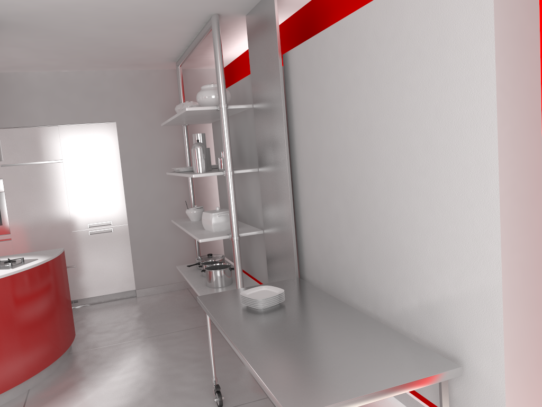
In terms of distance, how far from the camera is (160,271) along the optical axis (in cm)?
558

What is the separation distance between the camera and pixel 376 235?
2340mm

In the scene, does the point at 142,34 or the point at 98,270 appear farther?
the point at 98,270

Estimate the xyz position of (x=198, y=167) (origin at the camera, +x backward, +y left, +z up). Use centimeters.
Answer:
(-383, 59, 29)

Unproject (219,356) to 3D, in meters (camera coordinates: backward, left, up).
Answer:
(-3.68, 0.40, -1.20)

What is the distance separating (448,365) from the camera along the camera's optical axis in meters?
1.81

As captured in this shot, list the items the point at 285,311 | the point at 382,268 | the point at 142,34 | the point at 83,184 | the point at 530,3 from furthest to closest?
the point at 83,184 → the point at 142,34 → the point at 285,311 → the point at 382,268 → the point at 530,3

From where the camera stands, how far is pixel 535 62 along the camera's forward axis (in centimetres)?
160

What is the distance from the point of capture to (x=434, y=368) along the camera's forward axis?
1.80 meters

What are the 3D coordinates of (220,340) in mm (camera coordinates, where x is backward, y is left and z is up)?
(-4003, 427, -1167)

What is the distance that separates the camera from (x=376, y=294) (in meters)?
2.41

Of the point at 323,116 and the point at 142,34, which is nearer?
the point at 323,116

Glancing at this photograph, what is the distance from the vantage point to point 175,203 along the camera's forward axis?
5.58 m

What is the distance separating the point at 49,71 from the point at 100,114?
0.67 metres

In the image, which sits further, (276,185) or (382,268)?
(276,185)

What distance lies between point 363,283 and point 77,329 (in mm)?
3250

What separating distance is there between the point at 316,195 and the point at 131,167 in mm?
3096

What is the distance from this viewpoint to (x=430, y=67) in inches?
72.2

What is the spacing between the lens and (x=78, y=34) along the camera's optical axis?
3718 mm

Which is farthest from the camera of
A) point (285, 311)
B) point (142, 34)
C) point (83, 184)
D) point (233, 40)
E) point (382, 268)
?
point (83, 184)

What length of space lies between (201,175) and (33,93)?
8.42 ft

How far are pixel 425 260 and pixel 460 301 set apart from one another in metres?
0.24

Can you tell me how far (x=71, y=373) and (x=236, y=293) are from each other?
162 cm
